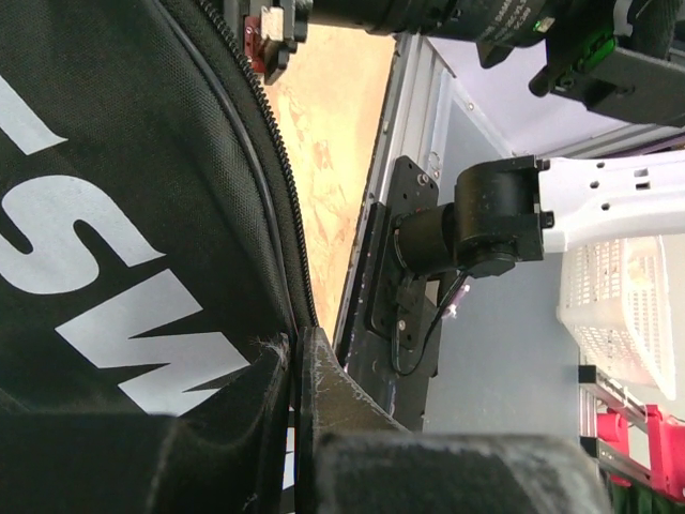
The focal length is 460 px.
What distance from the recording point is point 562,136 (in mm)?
684

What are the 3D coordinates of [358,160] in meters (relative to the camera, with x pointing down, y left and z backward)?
(-0.097, -0.015, -0.462)

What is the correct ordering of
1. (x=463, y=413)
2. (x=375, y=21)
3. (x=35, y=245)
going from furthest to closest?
(x=463, y=413) → (x=375, y=21) → (x=35, y=245)

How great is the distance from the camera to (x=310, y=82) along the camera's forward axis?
432mm

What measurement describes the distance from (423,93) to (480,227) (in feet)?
0.884

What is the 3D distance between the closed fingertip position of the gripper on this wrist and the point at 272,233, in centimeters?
4.0

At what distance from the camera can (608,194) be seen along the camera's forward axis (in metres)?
0.339

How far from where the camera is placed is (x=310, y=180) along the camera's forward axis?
409 mm

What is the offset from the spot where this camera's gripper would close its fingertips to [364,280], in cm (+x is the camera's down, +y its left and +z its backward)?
(-0.5, -3.2, -27.6)

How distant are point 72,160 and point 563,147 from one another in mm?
716

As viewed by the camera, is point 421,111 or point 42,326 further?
point 421,111

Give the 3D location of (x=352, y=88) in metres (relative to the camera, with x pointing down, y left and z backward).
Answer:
(-0.175, -0.010, -0.478)

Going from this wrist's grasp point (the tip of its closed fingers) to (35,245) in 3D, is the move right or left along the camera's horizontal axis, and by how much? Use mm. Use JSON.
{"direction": "left", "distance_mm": 83}

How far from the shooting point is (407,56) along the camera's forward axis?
565mm

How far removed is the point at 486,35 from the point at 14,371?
0.733 feet

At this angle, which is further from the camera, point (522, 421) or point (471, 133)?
point (471, 133)

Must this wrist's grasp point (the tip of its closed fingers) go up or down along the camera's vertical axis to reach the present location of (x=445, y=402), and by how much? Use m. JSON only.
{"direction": "down", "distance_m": 0.124}

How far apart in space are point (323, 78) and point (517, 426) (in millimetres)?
473

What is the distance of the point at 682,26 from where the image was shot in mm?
171

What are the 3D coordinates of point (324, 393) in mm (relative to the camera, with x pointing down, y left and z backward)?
(27, 4, -91)

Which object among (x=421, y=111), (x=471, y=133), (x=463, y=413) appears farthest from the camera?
(x=471, y=133)

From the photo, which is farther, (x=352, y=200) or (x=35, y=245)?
(x=352, y=200)

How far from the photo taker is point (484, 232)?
0.363 metres

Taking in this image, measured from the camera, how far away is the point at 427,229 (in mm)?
430

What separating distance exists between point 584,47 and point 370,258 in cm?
27.6

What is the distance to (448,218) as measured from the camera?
1.382ft

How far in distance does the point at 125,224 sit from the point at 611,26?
183 mm
